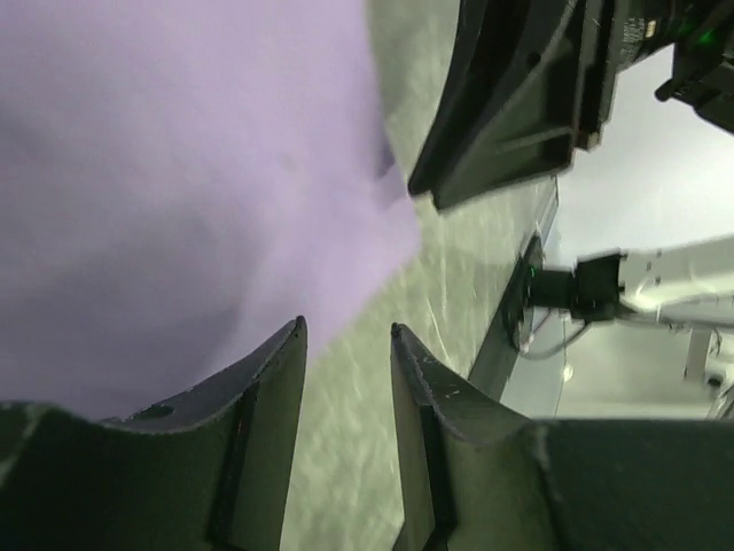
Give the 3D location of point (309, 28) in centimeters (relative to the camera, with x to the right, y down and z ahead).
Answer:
(-2.9, -13.0, 23.2)

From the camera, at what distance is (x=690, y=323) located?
79.0 cm

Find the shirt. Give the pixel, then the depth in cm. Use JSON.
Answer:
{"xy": [172, 172], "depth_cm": 17.3}

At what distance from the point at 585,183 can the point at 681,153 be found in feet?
0.496

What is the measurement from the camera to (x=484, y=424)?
70 millimetres

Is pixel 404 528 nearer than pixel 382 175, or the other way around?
pixel 382 175

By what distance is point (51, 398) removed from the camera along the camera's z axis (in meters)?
0.143

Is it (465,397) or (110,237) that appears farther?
(110,237)

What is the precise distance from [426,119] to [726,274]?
0.363 m

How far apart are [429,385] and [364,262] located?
20.8 cm

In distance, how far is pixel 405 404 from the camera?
9.5cm

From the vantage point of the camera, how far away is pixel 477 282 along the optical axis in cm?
49.8

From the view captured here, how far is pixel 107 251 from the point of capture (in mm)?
154

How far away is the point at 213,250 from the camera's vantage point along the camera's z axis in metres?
0.193

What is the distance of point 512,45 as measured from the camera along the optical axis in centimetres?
23.4

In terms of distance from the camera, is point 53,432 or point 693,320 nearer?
point 53,432

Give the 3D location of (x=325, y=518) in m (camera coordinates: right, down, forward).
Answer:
(-0.025, 0.151, 0.281)

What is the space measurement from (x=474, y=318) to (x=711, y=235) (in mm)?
578
